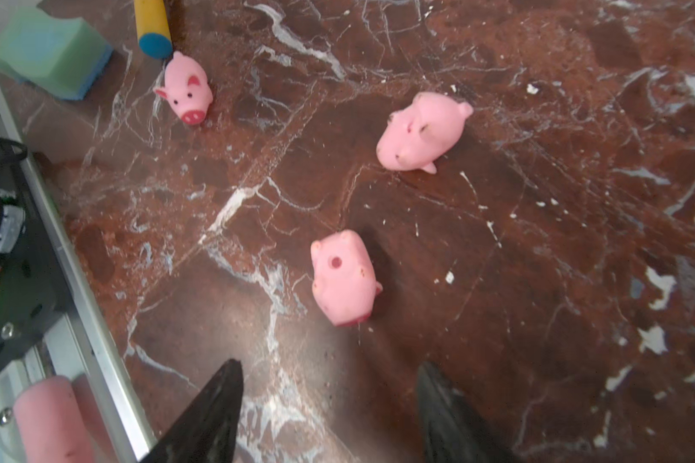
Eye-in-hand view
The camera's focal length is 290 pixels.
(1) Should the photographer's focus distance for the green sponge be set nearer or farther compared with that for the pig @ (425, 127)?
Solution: Farther.
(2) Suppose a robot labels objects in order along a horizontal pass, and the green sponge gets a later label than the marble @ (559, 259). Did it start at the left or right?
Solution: Right.
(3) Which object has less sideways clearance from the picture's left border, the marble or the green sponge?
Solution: The green sponge.
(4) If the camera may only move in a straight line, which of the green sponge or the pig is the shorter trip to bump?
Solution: The pig.
